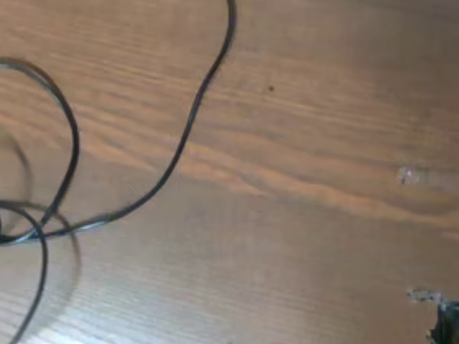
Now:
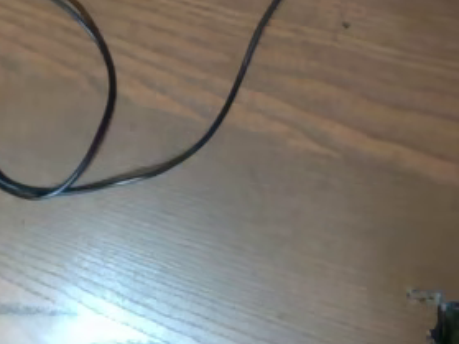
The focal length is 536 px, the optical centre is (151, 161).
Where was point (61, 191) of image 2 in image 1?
[30, 237]
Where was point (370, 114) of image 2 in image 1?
[296, 160]
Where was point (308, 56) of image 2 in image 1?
[242, 114]
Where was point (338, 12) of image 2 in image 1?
[263, 78]
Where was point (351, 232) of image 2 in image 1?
[287, 262]
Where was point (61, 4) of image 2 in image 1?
[32, 76]
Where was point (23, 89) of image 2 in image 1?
out of view
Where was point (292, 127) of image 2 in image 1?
[231, 173]
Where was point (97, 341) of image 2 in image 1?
out of view
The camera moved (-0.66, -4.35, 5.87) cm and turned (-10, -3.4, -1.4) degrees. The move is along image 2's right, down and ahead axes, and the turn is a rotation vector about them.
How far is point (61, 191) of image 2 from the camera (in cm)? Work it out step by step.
Same point in image 1: (30, 237)
Lens distortion: small
Corrected for the turn = (30, 237) rotated by (10, 3.4, 1.4) degrees = (63, 140)
Parallax in y = 140 − 191 = -51 px
Pixels from centre = 140 − 161 = -21 px
Depth = (focal length × move down − pixels from centre × move ahead) ÷ parallax = (536 × (-4.35) − (-21) × 5.87) ÷ (-51) = (-2331.6 − (-123.27)) ÷ (-51) = -2208.33 ÷ (-51) = 43.3 cm
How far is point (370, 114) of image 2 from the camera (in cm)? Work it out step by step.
Same point in image 1: (296, 160)
Lens distortion: small
Corrected for the turn = (296, 160) rotated by (10, 3.4, 1.4) degrees = (334, 69)
Parallax in y = 69 − 114 = -45 px
Pixels from centre = 69 − 161 = -92 px
Depth = (focal length × move down − pixels from centre × move ahead) ÷ parallax = (536 × (-4.35) − (-92) × 5.87) ÷ (-45) = (-2331.6 − (-540.04)) ÷ (-45) = -1791.56 ÷ (-45) = 39.8 cm
